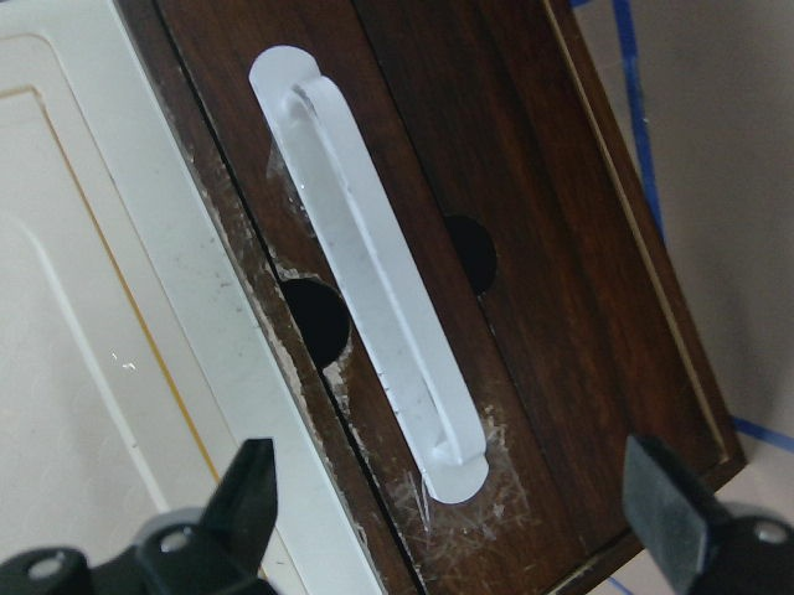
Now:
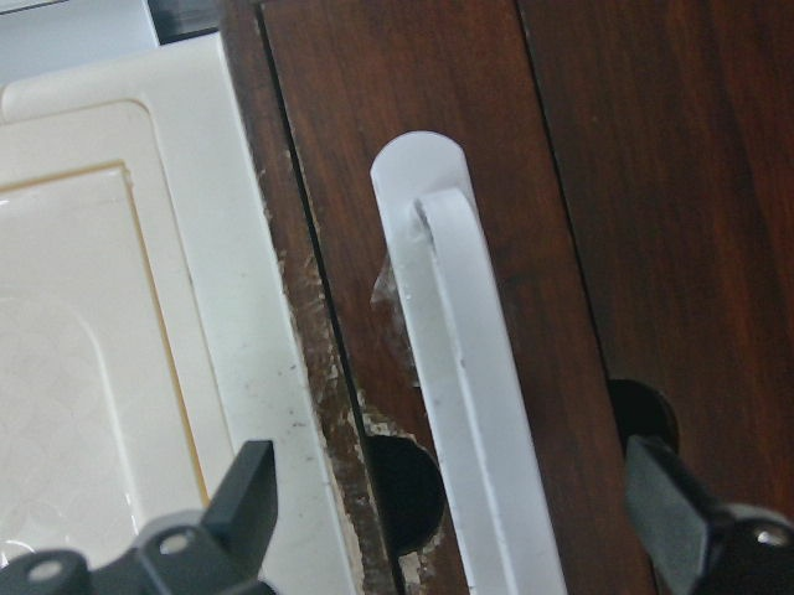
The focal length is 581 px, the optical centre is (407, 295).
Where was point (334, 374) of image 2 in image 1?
[249, 236]
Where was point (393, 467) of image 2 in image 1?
[306, 300]
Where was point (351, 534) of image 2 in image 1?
[285, 355]
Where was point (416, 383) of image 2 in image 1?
[312, 234]
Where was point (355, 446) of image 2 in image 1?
[275, 288]
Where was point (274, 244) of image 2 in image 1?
[182, 140]
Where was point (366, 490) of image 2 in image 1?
[290, 320]
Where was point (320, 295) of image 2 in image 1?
[226, 176]
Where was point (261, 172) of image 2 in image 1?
[160, 83]
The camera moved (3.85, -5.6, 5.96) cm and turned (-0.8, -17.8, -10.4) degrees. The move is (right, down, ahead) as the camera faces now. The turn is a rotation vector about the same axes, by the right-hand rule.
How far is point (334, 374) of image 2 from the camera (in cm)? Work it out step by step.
In image 1: (249, 236)
Lens distortion: small
With the camera's turn undone = (249, 236) rotated by (0.8, 17.8, 10.4) degrees = (446, 219)
Disparity in y = 219 - 374 = -155 px
Pixels from centre = 219 - 295 = -76 px
Depth = (focal length * move down - pixels from centre * move ahead) / disparity = (581 * (-5.6) - (-76) * 5.96) / (-155) = (-3253.6 - (-452.96)) / (-155) = -2800.64 / (-155) = 18.1 cm
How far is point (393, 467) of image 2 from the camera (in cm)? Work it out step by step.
In image 1: (306, 300)
Lens distortion: small
With the camera's turn undone = (306, 300) rotated by (0.8, 17.8, 10.4) degrees = (489, 290)
Disparity in y = 290 - 467 = -177 px
Pixels from centre = 290 - 295 = -5 px
Depth = (focal length * move down - pixels from centre * move ahead) / disparity = (581 * (-5.6) - (-5) * 5.96) / (-177) = (-3253.6 - (-29.8)) / (-177) = -3223.8 / (-177) = 18.2 cm
